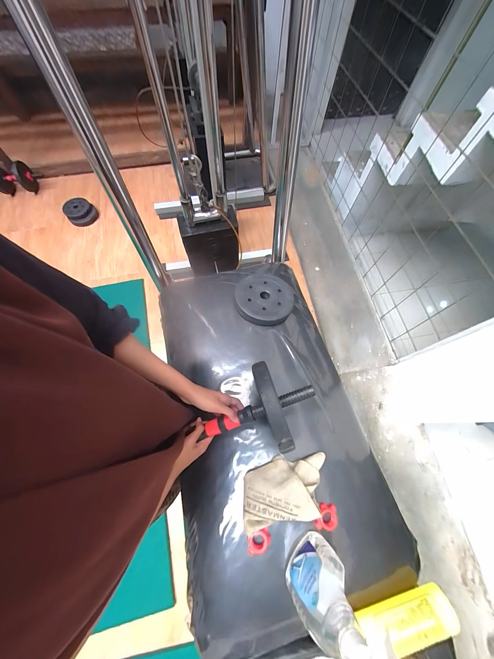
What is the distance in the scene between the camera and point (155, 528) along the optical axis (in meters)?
1.03

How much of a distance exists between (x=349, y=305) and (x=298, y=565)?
1148 mm

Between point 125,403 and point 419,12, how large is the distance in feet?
6.34

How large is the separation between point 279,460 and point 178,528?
110.2 cm

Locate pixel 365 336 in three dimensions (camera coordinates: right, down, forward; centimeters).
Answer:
(66.4, 3.7, 128.0)

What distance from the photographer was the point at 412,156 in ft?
3.85

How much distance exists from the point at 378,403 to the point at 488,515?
1046mm

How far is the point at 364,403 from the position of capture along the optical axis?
1116mm

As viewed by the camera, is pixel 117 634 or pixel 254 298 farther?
pixel 117 634

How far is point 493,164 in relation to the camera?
93.9 centimetres

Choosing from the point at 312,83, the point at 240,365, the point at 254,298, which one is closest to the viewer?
the point at 240,365

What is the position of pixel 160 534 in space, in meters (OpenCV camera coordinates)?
(-0.389, 0.920, 1.021)

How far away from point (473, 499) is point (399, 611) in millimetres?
1529

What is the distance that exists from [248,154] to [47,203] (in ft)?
4.86

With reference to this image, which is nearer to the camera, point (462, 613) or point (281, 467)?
point (281, 467)

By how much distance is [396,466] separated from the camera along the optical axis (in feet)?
3.33

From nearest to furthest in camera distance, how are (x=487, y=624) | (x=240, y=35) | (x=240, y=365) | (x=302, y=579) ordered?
(x=302, y=579)
(x=240, y=365)
(x=487, y=624)
(x=240, y=35)

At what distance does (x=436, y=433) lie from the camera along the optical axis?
4.723 ft

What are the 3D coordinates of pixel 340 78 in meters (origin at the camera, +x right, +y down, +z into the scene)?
(0.774, -2.076, 1.883)

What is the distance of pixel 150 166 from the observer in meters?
1.69

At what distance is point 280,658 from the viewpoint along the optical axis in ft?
1.37

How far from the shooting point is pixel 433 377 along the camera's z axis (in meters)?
1.07

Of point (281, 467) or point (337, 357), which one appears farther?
point (337, 357)
